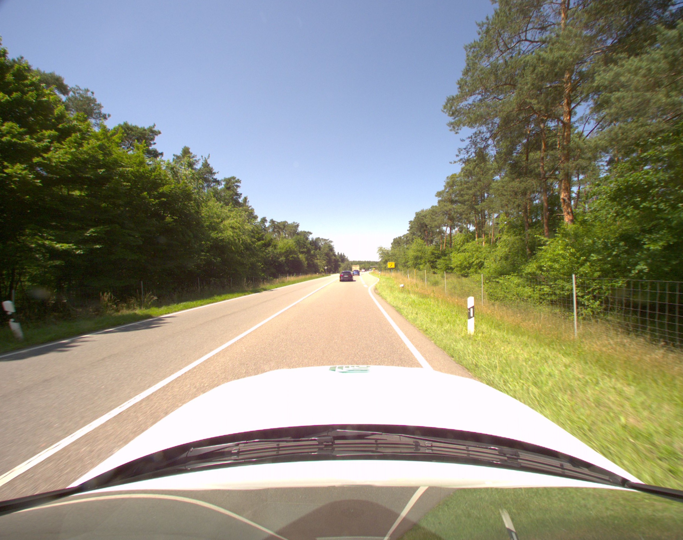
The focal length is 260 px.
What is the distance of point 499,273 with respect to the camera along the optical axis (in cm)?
2145

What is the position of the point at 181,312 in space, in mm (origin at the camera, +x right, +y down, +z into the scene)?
(-6448, 1678, 10015)

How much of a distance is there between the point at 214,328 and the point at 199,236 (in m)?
14.1

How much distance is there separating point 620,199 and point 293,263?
5393 cm

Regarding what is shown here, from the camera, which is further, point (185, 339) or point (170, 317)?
point (170, 317)

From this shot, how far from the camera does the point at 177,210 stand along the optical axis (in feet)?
52.5

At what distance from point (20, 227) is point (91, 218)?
7.46 ft

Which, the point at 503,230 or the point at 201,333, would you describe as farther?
the point at 503,230

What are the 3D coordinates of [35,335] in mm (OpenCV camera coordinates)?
(-7190, 1537, 5909)

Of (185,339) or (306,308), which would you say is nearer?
(185,339)

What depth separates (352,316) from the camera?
858 cm

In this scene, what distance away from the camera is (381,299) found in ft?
43.7

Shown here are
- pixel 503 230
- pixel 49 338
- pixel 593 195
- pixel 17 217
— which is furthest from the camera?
pixel 503 230

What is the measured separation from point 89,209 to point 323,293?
12.3 m

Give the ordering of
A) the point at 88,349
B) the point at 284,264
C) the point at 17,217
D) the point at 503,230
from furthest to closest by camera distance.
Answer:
the point at 284,264 → the point at 503,230 → the point at 17,217 → the point at 88,349

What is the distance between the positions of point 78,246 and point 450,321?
1408cm

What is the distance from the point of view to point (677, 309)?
1171 cm

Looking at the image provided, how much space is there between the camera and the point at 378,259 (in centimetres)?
7165

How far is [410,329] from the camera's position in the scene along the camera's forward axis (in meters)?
6.52

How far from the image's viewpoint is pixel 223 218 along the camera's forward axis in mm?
29056

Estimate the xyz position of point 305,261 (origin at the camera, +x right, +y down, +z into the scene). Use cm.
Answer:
(-1140, -202, 7216)

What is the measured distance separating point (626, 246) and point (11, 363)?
555 inches

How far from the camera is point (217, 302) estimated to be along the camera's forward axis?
13256 mm
